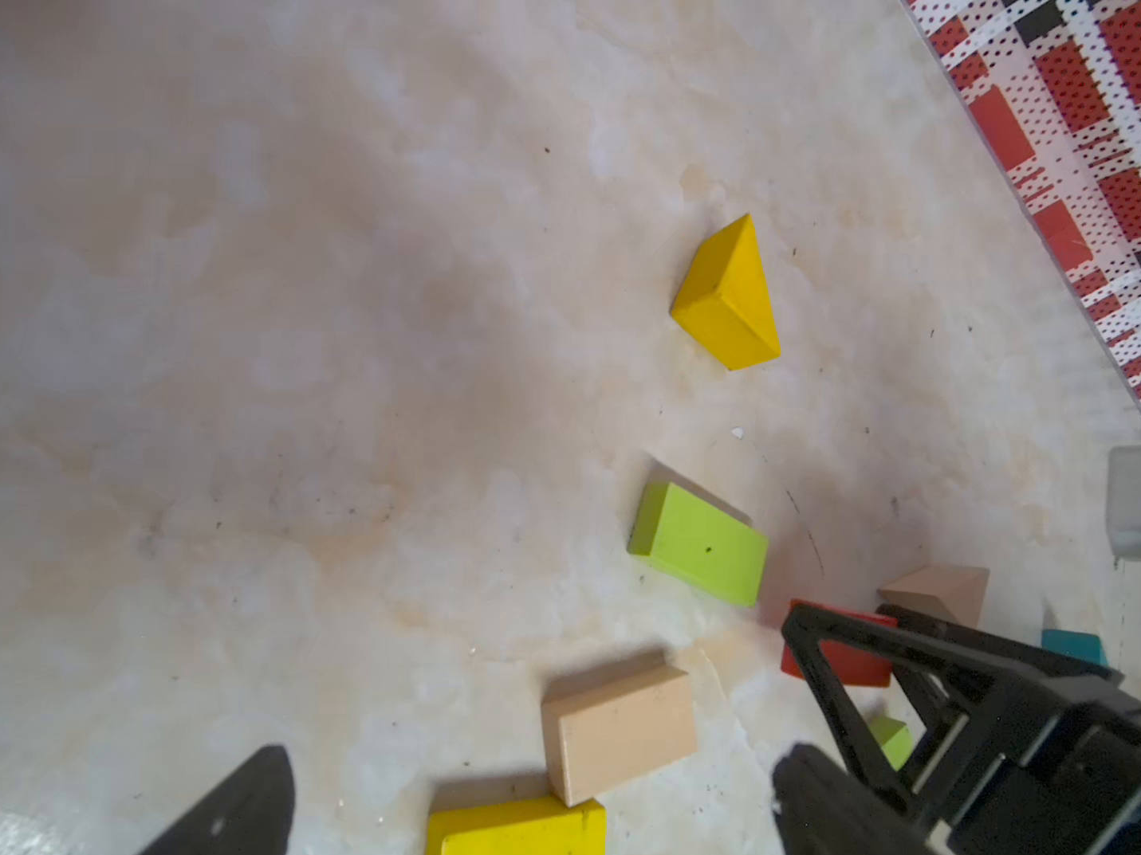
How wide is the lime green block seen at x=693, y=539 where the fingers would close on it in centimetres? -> The real width of the lime green block seen at x=693, y=539 is roughly 3.1 cm.
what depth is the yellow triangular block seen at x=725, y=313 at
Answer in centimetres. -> In this image, the depth of the yellow triangular block seen at x=725, y=313 is roughly 21.9 cm.
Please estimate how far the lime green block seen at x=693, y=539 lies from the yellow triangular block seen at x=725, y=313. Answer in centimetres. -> In the real scene, the lime green block seen at x=693, y=539 and the yellow triangular block seen at x=725, y=313 are separated by 8.7 cm, point to point.
